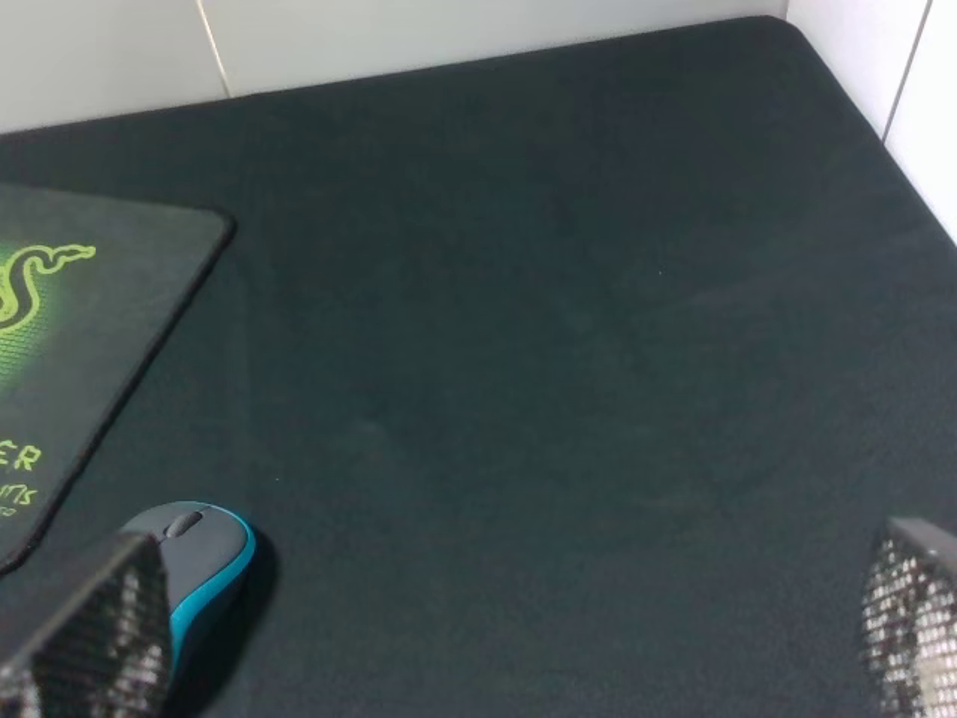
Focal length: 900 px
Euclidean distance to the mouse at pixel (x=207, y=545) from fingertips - 28.8 centimetres.
